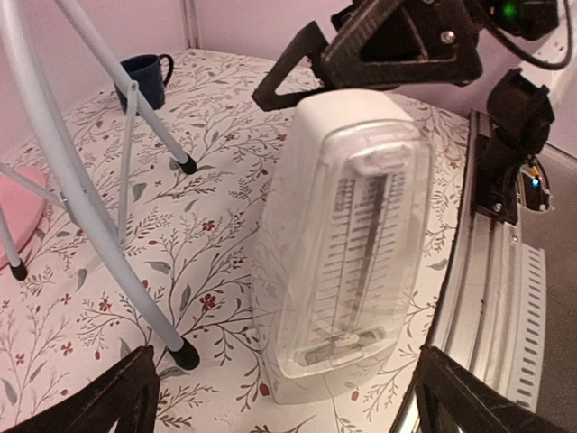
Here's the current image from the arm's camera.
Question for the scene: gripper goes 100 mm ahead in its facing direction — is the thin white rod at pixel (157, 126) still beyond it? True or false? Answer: true
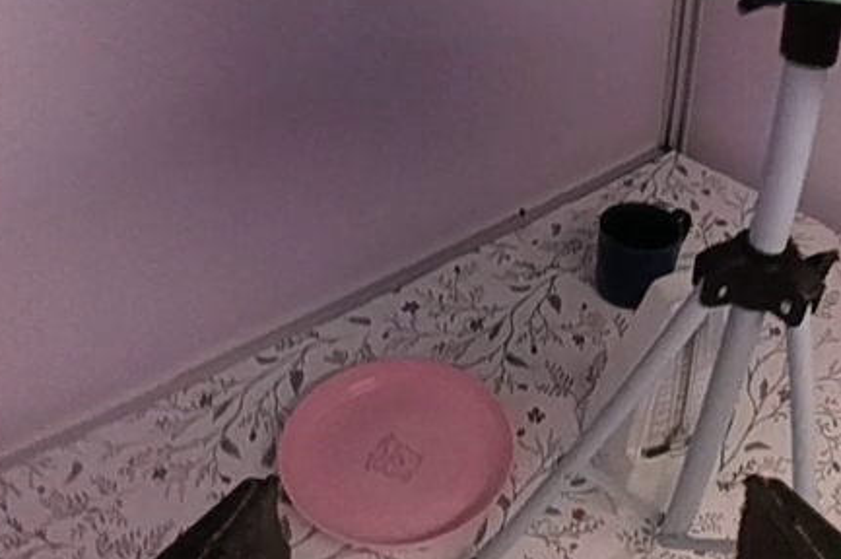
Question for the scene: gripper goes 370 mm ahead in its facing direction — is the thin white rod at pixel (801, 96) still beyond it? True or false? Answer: false
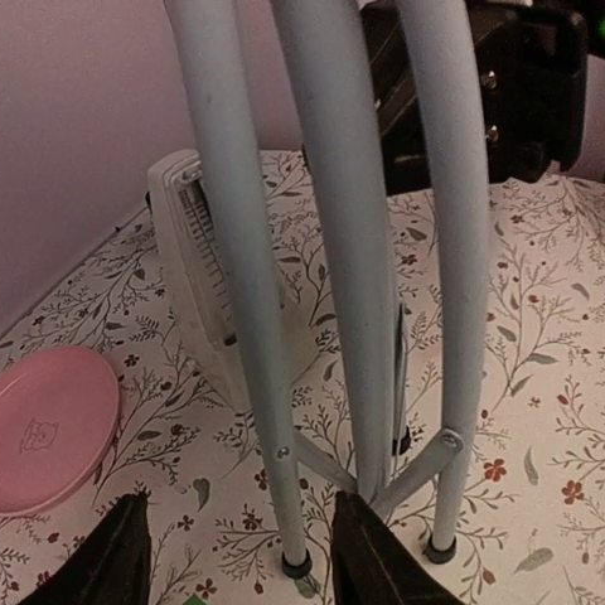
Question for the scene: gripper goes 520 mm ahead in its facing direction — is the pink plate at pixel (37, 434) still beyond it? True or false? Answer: false
